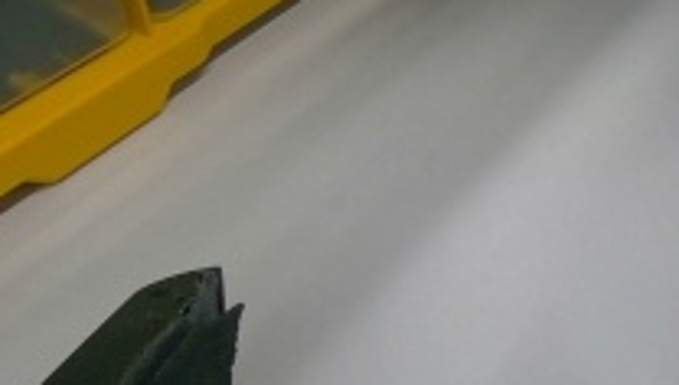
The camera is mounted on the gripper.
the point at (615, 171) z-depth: 10 inches
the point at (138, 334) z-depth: 3 inches
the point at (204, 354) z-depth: 3 inches
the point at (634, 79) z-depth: 11 inches
